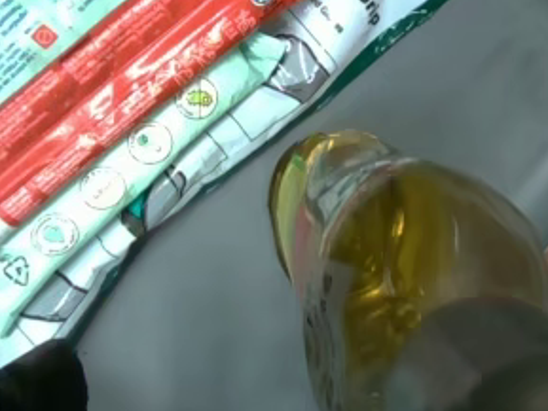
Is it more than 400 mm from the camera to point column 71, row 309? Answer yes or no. no
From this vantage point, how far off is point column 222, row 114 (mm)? Roughly 195 mm from the viewpoint.
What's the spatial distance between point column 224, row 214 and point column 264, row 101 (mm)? roughly 45 mm
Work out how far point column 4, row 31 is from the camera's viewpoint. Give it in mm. I'd estimate 173 mm.
